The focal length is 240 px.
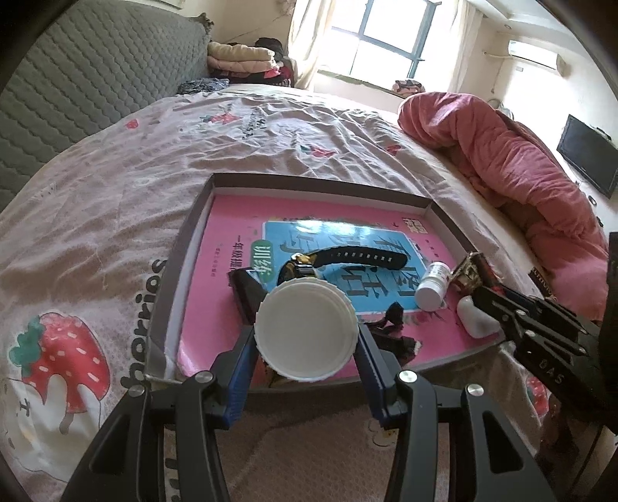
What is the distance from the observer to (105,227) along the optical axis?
0.177m

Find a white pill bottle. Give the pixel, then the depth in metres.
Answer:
[433,286], 0.179 metres

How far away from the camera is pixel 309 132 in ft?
1.585

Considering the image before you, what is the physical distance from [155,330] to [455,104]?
988mm

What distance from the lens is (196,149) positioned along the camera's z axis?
1.105 ft

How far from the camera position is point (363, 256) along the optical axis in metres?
0.204

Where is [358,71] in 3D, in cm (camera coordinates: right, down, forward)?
(71.4, -277.1, 237.9)

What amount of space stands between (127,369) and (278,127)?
0.526 metres

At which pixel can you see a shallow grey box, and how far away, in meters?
(189, 239), 0.179 meters

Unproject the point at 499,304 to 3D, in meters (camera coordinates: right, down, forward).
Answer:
(0.146, 0.026, 0.135)

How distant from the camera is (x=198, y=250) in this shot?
0.631 feet

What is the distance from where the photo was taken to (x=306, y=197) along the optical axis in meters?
0.277

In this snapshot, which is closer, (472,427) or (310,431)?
(472,427)

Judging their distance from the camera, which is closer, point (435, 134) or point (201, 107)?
point (201, 107)

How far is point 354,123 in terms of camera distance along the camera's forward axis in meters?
0.607

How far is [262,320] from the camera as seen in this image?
106 millimetres

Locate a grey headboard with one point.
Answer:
[89,85]

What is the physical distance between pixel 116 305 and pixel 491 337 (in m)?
0.336

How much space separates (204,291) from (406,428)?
0.511 ft

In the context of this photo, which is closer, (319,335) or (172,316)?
(319,335)

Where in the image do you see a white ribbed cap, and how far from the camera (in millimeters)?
[305, 328], 108 millimeters
